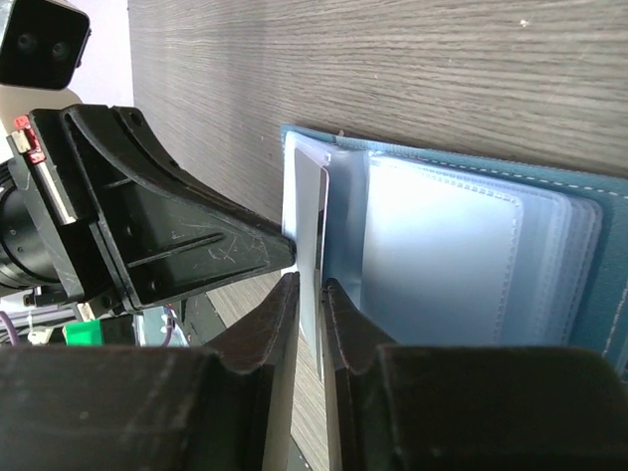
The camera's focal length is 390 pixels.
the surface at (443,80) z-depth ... 4.6 inches
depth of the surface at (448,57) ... 4.5 inches
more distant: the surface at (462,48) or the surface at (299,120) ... the surface at (299,120)
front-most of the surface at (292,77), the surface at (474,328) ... the surface at (474,328)
